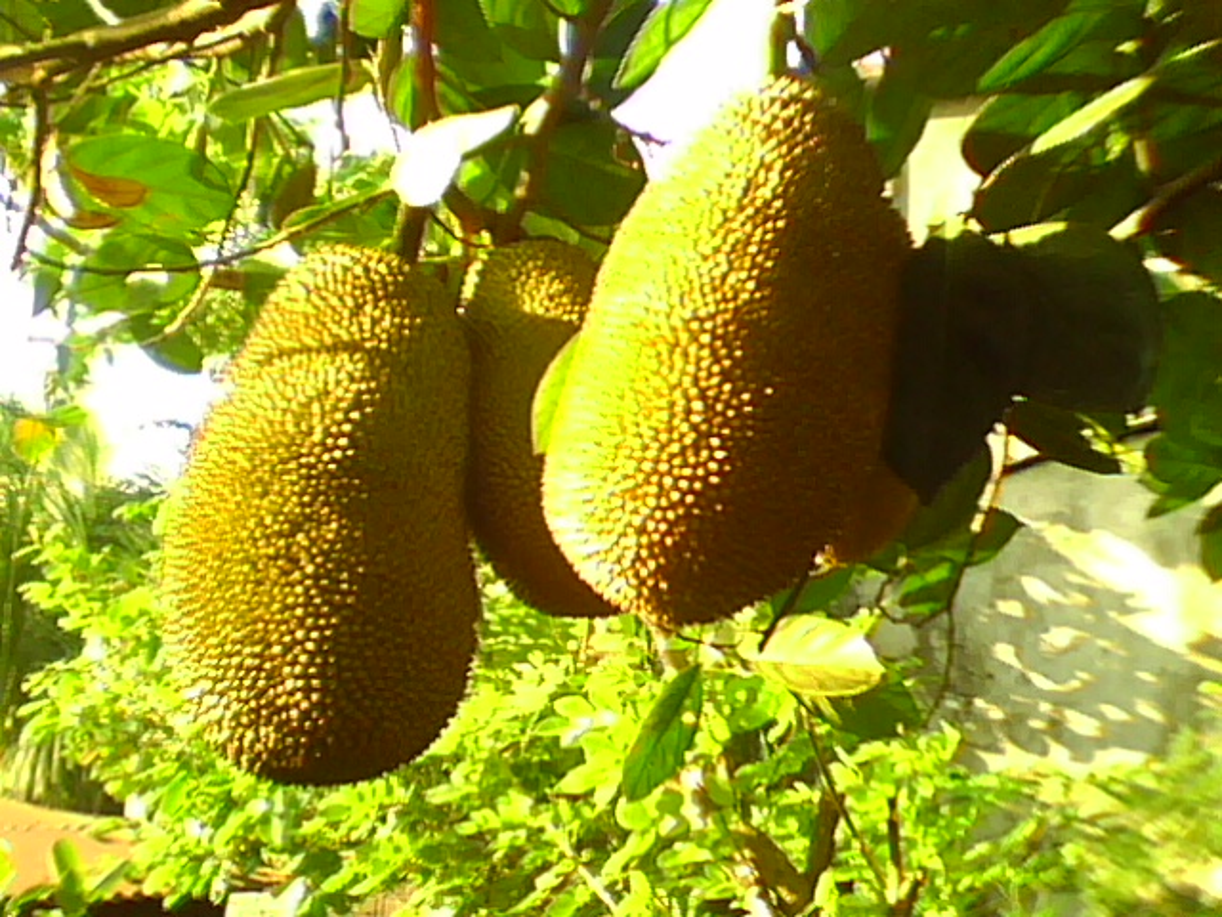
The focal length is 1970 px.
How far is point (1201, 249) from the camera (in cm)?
130.7
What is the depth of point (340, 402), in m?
1.453
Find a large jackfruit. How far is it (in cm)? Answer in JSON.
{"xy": [736, 369], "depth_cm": 122.5}
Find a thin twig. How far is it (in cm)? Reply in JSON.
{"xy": [228, 256], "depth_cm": 161.6}
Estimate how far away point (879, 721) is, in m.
1.583
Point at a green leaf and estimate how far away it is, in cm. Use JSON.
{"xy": [1089, 319], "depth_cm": 119.1}
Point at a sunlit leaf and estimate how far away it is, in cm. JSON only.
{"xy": [159, 180], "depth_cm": 165.4}
